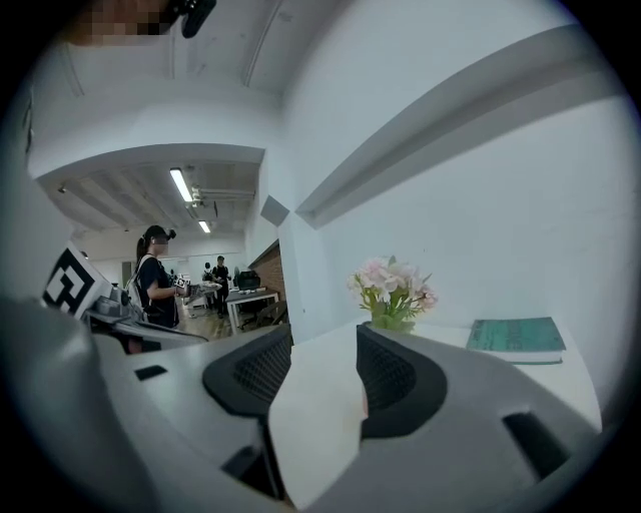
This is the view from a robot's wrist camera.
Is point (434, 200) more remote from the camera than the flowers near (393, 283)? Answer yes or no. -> Yes.
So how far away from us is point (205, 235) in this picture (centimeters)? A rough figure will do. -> 448 cm.
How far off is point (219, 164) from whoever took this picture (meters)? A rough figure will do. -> 2.31 m.
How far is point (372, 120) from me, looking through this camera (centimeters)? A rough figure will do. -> 44 cm.
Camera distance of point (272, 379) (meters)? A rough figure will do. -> 0.07 m.
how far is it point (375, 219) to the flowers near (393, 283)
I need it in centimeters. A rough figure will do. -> 55 cm.
